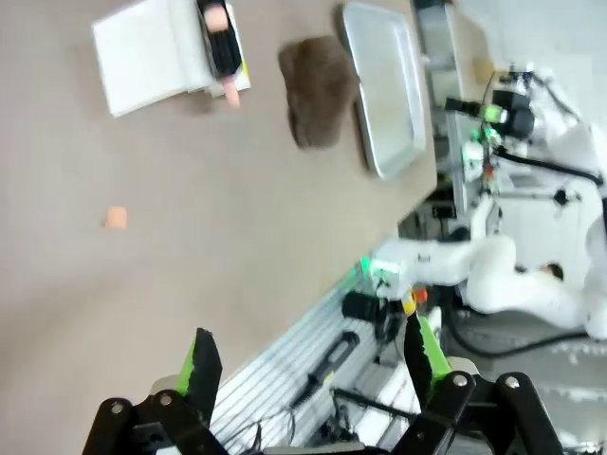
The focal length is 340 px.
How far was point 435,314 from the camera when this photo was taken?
4.091 ft

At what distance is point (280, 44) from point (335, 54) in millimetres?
81

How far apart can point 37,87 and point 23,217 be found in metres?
0.116

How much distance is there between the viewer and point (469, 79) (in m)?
1.743

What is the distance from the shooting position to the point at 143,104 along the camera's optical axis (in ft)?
0.905

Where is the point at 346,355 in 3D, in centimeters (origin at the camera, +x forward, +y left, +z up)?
(87.2, -9.7, -29.4)

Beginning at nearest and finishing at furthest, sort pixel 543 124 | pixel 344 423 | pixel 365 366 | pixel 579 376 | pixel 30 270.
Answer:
pixel 30 270 → pixel 543 124 → pixel 344 423 → pixel 365 366 → pixel 579 376

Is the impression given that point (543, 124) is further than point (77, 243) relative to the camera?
Yes

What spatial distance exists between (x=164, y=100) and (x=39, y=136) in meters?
0.138

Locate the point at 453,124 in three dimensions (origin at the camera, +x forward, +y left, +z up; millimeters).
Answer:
(1751, -817, 686)

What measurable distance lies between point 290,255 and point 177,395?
0.407 meters

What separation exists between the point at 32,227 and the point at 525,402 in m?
0.345

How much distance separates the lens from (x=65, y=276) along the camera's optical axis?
0.258 meters

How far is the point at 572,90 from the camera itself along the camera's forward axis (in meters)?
2.478

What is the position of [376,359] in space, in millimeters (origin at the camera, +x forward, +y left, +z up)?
(1081, -219, -380)

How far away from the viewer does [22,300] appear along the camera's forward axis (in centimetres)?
22.4

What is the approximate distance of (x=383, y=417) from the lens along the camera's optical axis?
93.9 centimetres

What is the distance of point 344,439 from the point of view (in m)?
0.796

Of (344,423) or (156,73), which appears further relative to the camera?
(344,423)

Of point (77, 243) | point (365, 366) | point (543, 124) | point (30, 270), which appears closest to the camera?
point (30, 270)

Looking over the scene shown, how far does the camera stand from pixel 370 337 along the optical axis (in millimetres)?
1018

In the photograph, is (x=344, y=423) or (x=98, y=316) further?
(x=344, y=423)

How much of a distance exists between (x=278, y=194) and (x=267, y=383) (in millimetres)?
428
